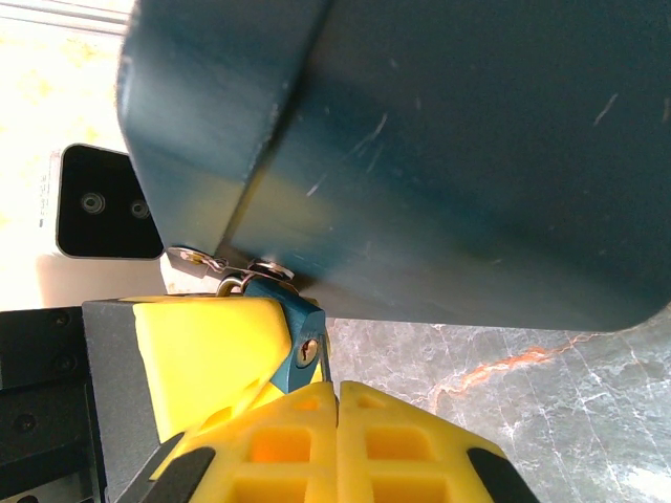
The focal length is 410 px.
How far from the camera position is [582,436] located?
0.461 ft

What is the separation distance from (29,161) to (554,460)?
77.1 centimetres

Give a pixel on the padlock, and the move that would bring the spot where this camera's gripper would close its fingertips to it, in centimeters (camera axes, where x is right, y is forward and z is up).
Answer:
[303,340], offset (-1.0, 1.4, 1.1)

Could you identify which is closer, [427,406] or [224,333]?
[224,333]

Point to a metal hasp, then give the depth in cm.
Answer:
[214, 262], 11.0 cm

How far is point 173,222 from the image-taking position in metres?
0.087

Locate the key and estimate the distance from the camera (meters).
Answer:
(325,357), 0.117 meters

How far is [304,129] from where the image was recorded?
0.147 ft

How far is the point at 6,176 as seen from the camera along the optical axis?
61.7 centimetres

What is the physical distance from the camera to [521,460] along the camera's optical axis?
0.165 metres

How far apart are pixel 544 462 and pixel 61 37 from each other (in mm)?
864

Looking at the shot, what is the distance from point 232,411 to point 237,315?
2.4 centimetres

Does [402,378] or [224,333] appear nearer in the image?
[224,333]

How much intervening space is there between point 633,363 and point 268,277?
0.372 ft

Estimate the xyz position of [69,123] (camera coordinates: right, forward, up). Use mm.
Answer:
(-441, 663, 204)

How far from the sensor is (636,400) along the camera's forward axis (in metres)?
0.124

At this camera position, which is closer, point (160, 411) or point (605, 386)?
point (160, 411)

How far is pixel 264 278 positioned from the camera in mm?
115

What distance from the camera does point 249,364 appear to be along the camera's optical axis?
10.3 cm

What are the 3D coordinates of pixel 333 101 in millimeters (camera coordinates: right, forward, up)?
(-1, 42, 15)
